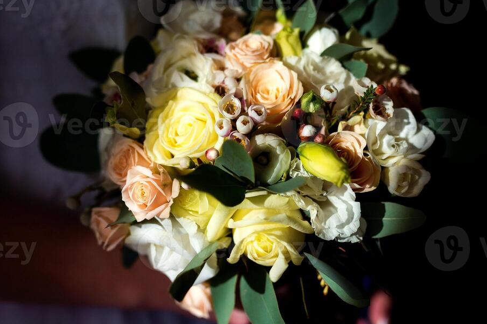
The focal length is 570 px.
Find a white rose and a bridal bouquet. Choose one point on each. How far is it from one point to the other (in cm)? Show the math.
White rose: pixel (171, 245), depth ≈ 39.4 cm
Bridal bouquet: pixel (248, 146), depth ≈ 37.3 cm
Offset across the image ≈ 8.6 cm
Depth offset = 39.4 - 37.3 = 2.1 cm
Distance = √(offset across the image² + depth offset²) = √(8.6² + 2.1²) = 8.9 cm
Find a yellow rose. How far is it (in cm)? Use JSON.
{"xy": [267, 231], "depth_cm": 36.7}
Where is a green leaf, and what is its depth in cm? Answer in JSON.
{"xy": [265, 309], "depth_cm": 40.5}
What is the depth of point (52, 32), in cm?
59.0
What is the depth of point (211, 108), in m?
0.384
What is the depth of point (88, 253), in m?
0.579
